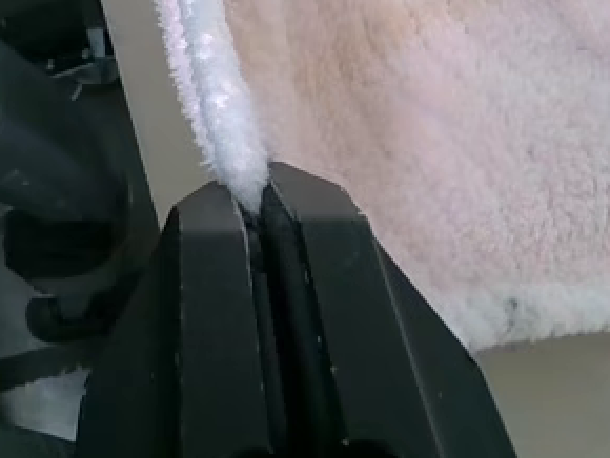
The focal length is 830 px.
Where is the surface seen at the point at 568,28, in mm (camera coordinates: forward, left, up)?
(165, -50, 39)

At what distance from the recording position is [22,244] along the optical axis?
68.0 centimetres

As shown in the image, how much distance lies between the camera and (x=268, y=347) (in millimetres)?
68

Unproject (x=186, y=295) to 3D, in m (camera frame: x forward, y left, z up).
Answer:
(0.068, 0.010, -0.005)

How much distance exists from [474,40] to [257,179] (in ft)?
0.282

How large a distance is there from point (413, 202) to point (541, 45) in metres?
0.048

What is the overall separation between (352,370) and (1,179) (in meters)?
0.505

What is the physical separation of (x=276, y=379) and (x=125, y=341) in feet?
0.040

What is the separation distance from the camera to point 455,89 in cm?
15.3

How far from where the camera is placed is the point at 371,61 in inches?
5.97

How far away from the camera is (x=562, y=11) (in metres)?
0.166

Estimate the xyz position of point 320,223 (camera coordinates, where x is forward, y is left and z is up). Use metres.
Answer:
(0.077, -0.001, 0.001)

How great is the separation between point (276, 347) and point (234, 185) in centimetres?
2.3

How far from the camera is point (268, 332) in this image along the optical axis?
7.0cm

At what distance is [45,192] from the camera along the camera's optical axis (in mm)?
571

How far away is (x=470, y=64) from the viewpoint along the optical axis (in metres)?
0.157

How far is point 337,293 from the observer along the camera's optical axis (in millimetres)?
70
